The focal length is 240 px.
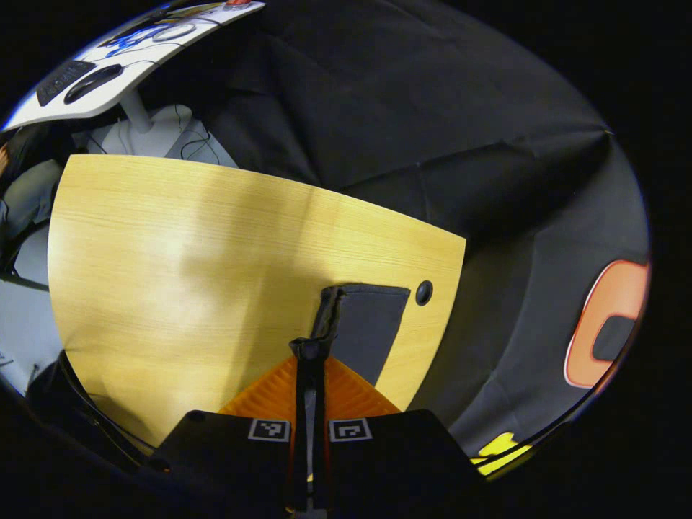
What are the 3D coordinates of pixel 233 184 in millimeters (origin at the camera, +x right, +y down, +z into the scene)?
(-132, -105, 239)

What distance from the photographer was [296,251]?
293 mm

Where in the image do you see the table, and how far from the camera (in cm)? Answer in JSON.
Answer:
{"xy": [159, 267], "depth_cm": 20.6}

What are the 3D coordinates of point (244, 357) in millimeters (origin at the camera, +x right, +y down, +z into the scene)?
(-140, 159, 275)

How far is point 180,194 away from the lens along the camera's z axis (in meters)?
0.21

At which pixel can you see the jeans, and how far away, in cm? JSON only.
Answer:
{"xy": [369, 327], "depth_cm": 36.5}

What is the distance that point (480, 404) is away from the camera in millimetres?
336

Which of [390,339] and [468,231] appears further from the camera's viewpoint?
[468,231]

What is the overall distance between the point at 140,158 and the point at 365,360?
19.66 inches

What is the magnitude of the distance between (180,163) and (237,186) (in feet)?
0.28

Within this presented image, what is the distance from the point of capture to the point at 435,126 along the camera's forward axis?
1.392ft

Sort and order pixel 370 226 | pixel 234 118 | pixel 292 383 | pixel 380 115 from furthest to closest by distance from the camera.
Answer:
pixel 234 118 > pixel 380 115 > pixel 370 226 > pixel 292 383

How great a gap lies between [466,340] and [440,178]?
18.73 inches

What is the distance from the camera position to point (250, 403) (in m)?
0.08

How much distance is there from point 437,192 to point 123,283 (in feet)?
2.38

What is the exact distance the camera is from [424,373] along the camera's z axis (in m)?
0.52

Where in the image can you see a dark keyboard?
(64, 80)

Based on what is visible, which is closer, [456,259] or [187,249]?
[187,249]

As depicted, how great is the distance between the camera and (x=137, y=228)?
0.607 feet

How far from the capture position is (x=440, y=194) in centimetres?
59.5
